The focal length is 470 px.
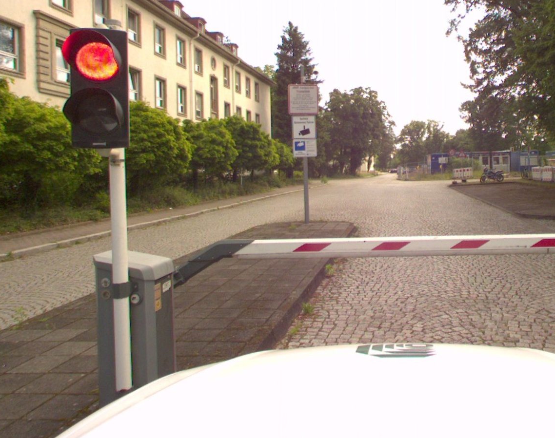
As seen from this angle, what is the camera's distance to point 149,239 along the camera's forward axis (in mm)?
12896

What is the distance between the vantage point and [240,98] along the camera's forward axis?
1857 inches

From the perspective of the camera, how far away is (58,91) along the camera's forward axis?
937 inches

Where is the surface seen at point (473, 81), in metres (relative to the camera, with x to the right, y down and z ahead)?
(18.41, -12.64, 40.61)

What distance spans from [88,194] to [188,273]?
22.0 meters

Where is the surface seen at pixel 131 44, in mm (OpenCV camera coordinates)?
(-737, -923, 2662)

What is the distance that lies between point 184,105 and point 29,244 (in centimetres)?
2437

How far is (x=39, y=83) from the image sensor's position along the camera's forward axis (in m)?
22.8

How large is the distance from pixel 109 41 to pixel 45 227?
1438cm

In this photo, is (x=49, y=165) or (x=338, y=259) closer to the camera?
(x=338, y=259)

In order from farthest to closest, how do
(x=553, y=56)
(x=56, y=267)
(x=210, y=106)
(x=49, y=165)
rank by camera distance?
(x=210, y=106)
(x=49, y=165)
(x=553, y=56)
(x=56, y=267)

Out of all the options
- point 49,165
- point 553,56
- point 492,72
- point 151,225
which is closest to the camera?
point 553,56

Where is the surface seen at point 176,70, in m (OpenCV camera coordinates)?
(-6.68, -10.30, 34.56)

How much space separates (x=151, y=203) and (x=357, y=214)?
9.60 m

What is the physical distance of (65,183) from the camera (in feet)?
64.6

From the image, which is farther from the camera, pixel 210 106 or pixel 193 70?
pixel 210 106

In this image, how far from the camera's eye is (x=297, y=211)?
1806cm

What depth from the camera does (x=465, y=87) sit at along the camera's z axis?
41.6m

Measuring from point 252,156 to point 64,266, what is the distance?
22200 millimetres

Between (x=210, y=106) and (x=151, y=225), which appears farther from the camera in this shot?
(x=210, y=106)

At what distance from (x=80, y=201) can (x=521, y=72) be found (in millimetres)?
23201

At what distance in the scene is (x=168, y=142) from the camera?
2056cm

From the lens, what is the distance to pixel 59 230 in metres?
15.9
